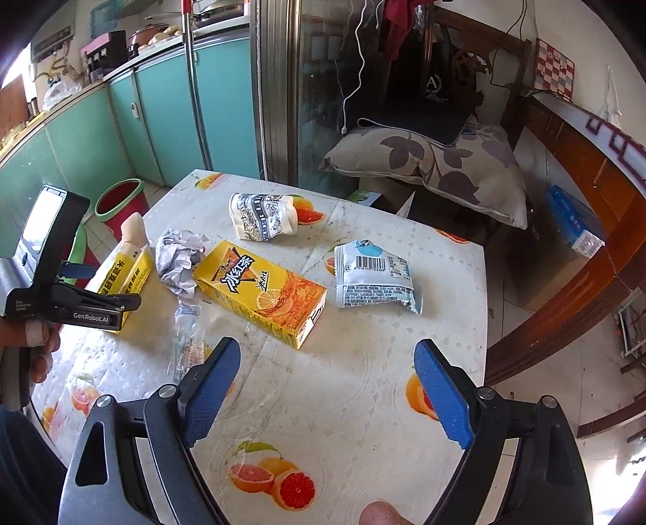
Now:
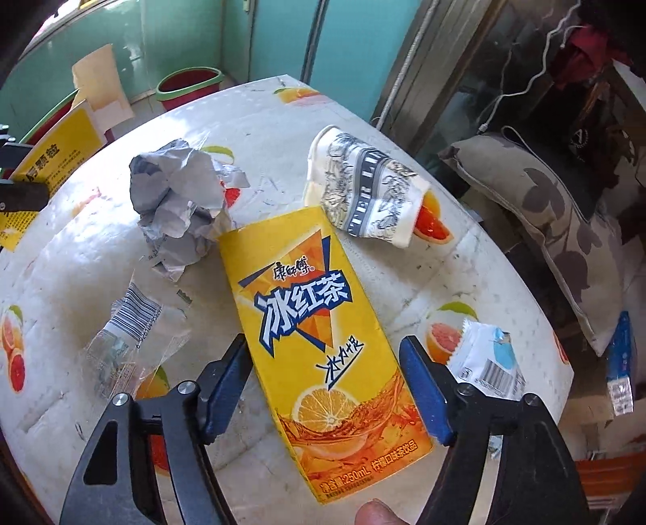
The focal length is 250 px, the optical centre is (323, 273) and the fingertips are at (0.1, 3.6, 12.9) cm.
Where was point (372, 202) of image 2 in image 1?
[266, 220]
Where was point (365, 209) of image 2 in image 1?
[266, 225]
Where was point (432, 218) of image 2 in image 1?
[309, 212]
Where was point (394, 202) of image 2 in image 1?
[275, 214]
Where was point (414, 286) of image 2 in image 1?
[309, 247]
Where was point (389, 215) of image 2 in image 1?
[275, 221]
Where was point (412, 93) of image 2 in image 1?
[273, 139]
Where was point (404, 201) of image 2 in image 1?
[278, 211]
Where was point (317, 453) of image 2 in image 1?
[277, 315]
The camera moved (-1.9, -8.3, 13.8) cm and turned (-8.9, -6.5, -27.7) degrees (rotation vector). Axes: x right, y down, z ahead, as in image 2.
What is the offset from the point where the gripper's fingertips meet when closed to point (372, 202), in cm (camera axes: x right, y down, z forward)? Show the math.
Match in image 1: (266, 220)
Lens distortion: too large to triangulate
Estimated depth ~ 14.7 cm
Right of the camera ~ 3.0 cm
Down from the camera ~ -4.4 cm
From the fingertips = (right, down, depth) - fingertips = (3.0, -4.4, 14.7) - (0.1, 3.6, 12.9) = (2.9, -8.0, 1.8) cm
Between the fingers? no
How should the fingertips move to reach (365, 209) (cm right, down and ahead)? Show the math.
Match in image 1: (266, 225)
Lens distortion: too large to triangulate
Estimated depth ~ 15.1 cm
Right of the camera = (x - centre x) * depth / focal length = (365 - 323) * 15.1 / 250 = 2.5 cm
Down from the camera = (y - centre y) * depth / focal length = (209 - 273) * 15.1 / 250 = -3.9 cm
From the fingertips = (right, down, depth) - fingertips = (2.5, -3.9, 15.1) - (0.1, 3.6, 12.9) = (2.4, -7.5, 2.2) cm
Between the fingers? no
